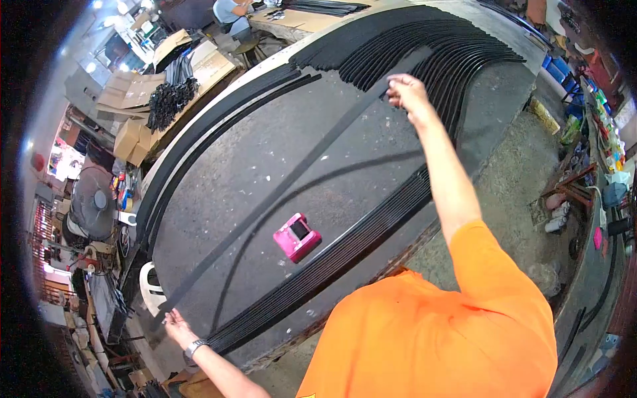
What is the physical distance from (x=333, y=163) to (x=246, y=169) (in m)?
0.33

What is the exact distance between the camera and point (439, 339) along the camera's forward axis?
0.595 feet

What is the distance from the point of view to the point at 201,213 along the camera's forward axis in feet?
2.24

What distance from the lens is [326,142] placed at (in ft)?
1.88

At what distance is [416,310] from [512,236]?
1620mm

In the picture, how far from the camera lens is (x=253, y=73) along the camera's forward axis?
909 mm

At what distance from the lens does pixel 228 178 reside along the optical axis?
2.338 ft

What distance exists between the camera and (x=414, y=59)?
2.314 feet

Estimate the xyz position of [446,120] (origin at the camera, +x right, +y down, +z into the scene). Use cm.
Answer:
(39.2, -30.3, 61.2)

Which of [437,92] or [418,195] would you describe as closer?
[418,195]

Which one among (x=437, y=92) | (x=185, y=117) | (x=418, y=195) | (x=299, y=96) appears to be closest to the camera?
(x=418, y=195)

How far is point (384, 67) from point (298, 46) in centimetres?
62.0

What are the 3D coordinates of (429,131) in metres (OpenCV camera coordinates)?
(0.174, -0.140, 0.344)

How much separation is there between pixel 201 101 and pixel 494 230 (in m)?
2.36

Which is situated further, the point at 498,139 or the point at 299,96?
the point at 299,96

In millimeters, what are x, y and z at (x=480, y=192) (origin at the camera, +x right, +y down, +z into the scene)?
(1127, -96, 1329)

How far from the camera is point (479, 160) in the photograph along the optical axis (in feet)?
1.90

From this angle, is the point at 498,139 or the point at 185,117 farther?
the point at 185,117

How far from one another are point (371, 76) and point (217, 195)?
783 mm

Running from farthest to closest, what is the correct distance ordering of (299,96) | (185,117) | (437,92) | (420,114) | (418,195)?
(185,117), (299,96), (437,92), (418,195), (420,114)

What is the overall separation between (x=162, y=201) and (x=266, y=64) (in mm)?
925

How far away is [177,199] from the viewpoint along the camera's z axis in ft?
2.38

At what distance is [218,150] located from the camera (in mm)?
766
